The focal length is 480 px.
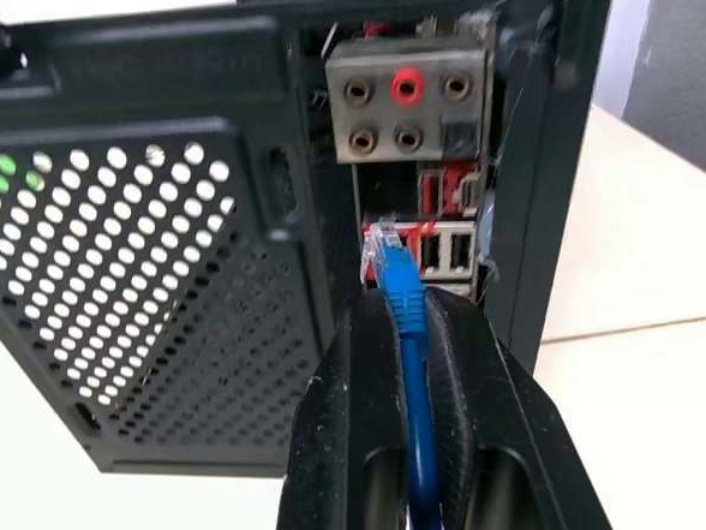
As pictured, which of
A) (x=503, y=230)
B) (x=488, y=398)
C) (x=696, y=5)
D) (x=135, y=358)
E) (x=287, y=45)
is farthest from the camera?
(x=696, y=5)

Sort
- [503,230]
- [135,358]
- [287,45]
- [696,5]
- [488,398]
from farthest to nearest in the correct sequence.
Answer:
[696,5]
[135,358]
[503,230]
[287,45]
[488,398]

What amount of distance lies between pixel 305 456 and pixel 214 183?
0.278 feet

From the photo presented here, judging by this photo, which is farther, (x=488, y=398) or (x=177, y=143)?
(x=177, y=143)

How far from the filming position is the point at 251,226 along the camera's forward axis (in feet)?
0.434

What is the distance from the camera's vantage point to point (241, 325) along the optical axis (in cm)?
15.5

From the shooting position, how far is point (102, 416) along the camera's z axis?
190mm

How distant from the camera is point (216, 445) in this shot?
0.198m

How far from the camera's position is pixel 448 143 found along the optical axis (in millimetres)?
119

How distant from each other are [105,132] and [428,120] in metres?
0.081

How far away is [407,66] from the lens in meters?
0.109

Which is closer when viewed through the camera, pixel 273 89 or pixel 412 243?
pixel 273 89

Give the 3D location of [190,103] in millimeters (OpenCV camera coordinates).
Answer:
(-39, -38, 113)

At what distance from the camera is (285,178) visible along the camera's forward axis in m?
0.124

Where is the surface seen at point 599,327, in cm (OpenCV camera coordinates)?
(13.3, 3.4, 25.4)

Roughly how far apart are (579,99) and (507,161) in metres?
0.021

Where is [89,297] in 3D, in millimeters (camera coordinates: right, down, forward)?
(-82, 10, 147)

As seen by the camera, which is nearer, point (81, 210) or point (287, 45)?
point (287, 45)

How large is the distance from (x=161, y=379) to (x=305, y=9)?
13.5 centimetres

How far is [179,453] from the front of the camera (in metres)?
0.207

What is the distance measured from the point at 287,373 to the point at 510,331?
7.7 centimetres

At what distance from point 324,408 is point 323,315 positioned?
87mm

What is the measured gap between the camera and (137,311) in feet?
0.497
